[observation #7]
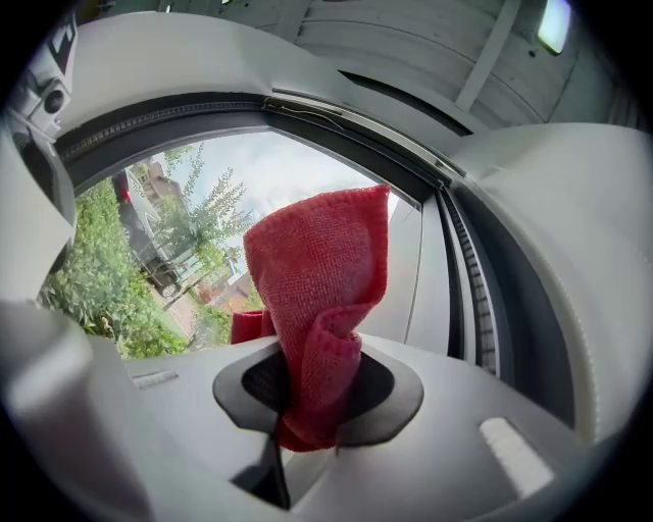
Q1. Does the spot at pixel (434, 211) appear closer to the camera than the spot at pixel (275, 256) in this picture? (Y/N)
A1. N.

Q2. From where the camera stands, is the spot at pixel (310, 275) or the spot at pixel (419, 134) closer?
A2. Going with the spot at pixel (310, 275).

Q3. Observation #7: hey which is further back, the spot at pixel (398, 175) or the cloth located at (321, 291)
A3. Probably the spot at pixel (398, 175).

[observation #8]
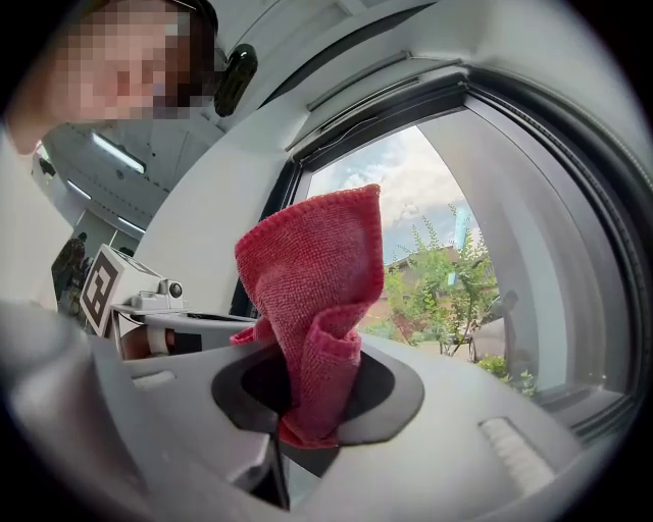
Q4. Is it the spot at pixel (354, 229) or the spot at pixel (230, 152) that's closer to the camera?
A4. That's the spot at pixel (354, 229).

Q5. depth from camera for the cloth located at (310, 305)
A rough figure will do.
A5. Around 68 millimetres.

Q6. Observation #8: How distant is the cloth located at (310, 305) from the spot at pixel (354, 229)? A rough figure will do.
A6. Approximately 41 millimetres.

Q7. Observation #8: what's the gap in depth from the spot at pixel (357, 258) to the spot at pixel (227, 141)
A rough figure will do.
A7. Roughly 294 millimetres.

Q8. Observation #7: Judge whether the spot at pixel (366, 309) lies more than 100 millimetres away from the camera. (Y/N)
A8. N.

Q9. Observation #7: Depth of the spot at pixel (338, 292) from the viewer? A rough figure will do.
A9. 70 millimetres or so.

